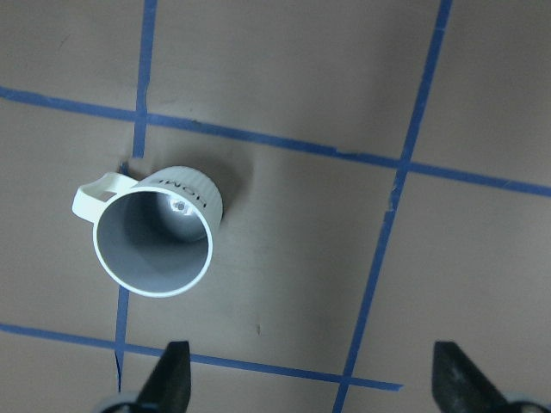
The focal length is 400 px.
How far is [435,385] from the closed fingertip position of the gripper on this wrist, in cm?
4.8

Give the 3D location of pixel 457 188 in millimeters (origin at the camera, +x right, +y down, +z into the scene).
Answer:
(145, -15, 325)

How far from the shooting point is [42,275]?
37.1 centimetres

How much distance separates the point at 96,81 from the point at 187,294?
0.20 metres

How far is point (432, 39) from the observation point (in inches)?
11.42

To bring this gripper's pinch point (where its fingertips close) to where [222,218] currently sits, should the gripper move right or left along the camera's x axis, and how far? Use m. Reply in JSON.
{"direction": "left", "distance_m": 0.060}

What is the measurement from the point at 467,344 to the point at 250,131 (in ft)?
0.94

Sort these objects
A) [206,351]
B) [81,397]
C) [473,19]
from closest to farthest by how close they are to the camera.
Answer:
1. [473,19]
2. [206,351]
3. [81,397]

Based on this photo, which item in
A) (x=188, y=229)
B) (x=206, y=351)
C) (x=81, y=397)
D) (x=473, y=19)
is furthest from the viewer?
(x=81, y=397)

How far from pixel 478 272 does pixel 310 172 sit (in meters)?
0.17

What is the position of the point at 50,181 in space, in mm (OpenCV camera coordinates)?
(-197, -21, 343)

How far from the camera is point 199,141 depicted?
319 millimetres

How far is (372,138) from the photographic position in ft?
1.05

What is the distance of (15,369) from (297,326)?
295 mm

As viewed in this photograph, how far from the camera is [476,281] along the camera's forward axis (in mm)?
354

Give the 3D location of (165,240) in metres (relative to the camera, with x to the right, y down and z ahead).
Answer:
(-0.097, 0.030, 0.342)

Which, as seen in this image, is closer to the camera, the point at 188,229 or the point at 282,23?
the point at 282,23

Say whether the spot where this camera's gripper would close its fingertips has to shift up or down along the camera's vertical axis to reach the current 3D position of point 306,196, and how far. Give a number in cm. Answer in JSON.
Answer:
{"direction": "up", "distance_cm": 6.6}

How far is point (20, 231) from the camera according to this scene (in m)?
0.36

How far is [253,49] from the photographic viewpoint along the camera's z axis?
0.29 m

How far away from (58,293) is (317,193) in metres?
0.26

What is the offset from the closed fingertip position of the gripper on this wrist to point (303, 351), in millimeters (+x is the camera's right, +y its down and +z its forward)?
(12, 83, 225)

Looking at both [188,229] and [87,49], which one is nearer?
[87,49]

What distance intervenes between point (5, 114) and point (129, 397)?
0.29 meters

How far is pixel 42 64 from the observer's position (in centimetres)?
31.0

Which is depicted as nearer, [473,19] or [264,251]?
[473,19]

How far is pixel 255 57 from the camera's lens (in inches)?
11.62
